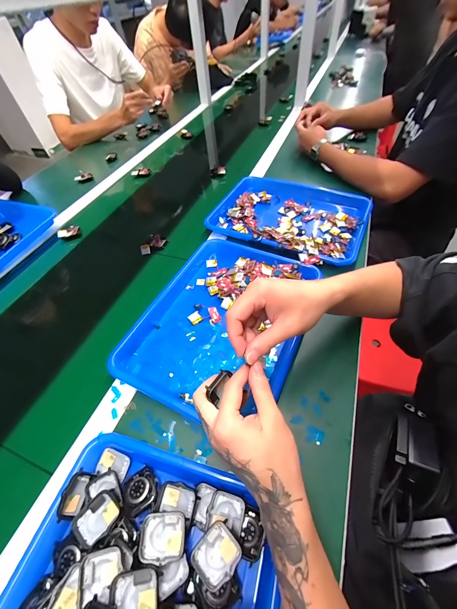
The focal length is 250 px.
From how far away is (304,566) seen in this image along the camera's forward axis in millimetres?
195

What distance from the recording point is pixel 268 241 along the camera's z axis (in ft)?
1.720

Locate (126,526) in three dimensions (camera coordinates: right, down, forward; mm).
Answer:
(-110, 240, 275)

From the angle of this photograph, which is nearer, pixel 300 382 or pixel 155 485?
pixel 155 485

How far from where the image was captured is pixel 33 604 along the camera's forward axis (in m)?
0.231

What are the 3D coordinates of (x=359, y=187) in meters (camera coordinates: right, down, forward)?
(0.342, -0.306, 0.663)

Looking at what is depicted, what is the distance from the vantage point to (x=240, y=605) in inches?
9.32

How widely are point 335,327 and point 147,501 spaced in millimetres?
338

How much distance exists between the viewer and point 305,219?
0.591 m

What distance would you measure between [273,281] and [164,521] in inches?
10.71

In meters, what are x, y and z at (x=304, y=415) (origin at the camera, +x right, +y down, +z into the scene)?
(0.104, 0.152, 0.346)

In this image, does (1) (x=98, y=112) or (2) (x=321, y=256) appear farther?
(1) (x=98, y=112)

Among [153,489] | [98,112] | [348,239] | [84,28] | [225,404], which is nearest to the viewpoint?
[225,404]

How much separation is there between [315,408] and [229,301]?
0.218 m

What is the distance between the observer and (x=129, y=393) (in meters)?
0.373

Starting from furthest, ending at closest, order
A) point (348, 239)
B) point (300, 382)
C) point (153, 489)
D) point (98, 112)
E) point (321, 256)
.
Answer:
point (98, 112)
point (348, 239)
point (321, 256)
point (300, 382)
point (153, 489)

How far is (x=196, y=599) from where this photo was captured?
0.232 meters

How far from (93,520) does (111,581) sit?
0.191ft

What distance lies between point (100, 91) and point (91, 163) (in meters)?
0.287

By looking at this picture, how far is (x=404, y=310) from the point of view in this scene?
346 mm

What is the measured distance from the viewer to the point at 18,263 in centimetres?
56.4

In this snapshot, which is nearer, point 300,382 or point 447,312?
point 447,312

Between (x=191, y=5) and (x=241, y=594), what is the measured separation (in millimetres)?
1513
